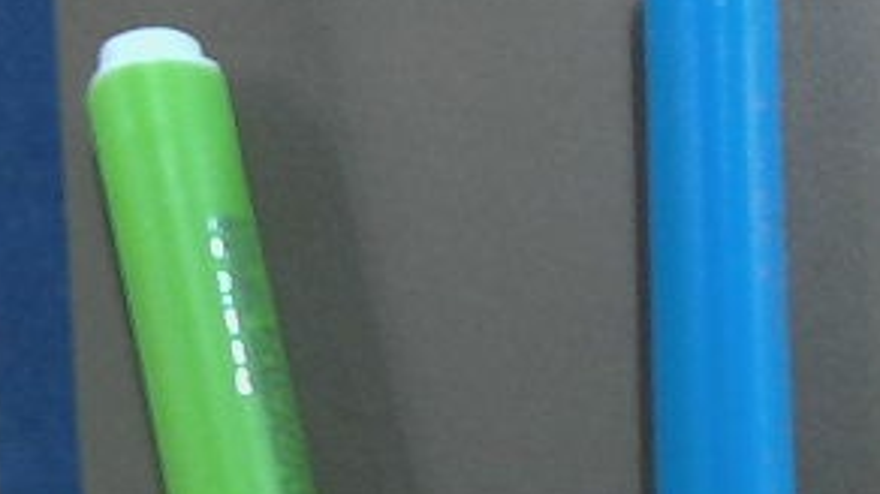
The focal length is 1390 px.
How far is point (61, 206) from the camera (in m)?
0.166
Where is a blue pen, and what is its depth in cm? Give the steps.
Location: (724, 405)
Endpoints: (654, 442), (789, 436)
Size in pixels = sqrt((789 - 654)**2 + (442 - 436)**2) = 135 px
Physical size ~ 1.4 cm
Distance = focal length * physical size / size in pixels = 1390 * 1.4 / 135 = 14.4 cm
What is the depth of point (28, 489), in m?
0.160
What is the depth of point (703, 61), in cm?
15.1
